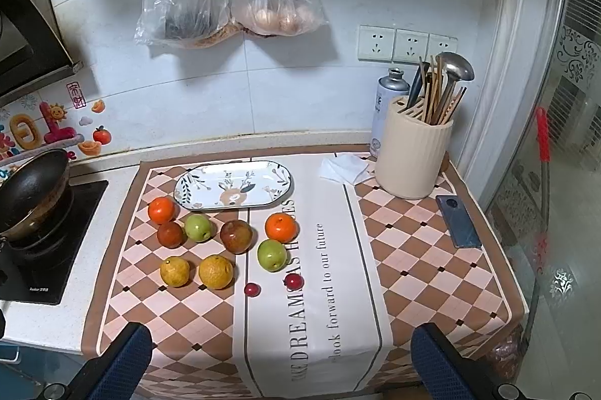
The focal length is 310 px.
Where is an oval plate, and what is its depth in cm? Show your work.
Location: (237, 185)
Edge pixels: (174, 189), (291, 181)
Apparent size = sqrt((291 - 174)**2 + (189 - 181)**2) = 117 px
Physical size ~ 28.4 cm
Distance from the camera = focal length * physical size / apparent size = 310 * 28.4 / 117 = 75.2 cm
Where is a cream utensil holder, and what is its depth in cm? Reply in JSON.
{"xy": [413, 146], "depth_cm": 59.0}
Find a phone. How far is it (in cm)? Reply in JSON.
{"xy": [458, 221], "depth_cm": 63.7}
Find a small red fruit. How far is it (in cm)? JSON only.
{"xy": [293, 280], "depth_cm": 55.7}
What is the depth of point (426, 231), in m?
0.63
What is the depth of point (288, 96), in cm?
73.6
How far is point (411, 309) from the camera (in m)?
0.52
